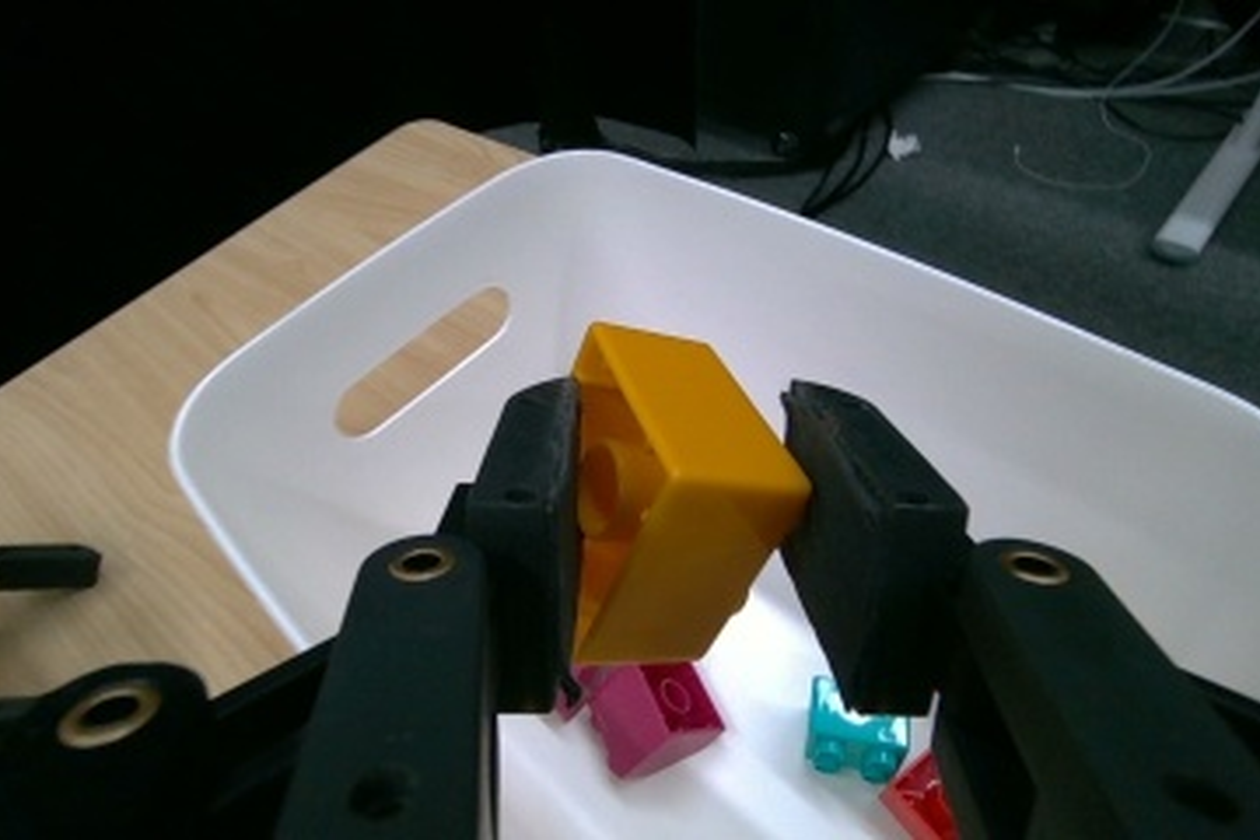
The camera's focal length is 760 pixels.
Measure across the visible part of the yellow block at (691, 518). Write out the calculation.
Physical size ≈ 5.0 cm
Opposite edges: (691, 341), (691, 659)
Apparent size = 659 − 341 = 318 px
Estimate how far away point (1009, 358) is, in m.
0.210
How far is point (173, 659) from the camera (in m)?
0.338
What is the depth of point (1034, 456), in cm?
22.4
